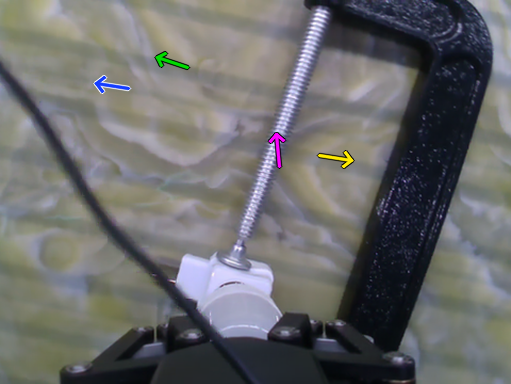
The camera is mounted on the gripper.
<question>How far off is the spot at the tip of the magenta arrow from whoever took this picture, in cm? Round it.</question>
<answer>Relative to the camera, the spot at the tip of the magenta arrow sits at a depth of 31 centimetres.</answer>
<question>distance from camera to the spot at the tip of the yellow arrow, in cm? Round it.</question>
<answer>The spot at the tip of the yellow arrow has a depth from the camera of 34 centimetres.</answer>
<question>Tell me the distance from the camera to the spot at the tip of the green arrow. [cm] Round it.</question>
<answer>The spot at the tip of the green arrow has a depth from the camera of 33 centimetres.</answer>
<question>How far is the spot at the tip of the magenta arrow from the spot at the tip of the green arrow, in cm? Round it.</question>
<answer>Taking depth into account, the spot at the tip of the magenta arrow and the spot at the tip of the green arrow are 10 centimetres apart.</answer>
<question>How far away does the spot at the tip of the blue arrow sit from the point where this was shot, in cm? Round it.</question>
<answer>From the viewpoint of this photo, the spot at the tip of the blue arrow is 33 centimetres away.</answer>
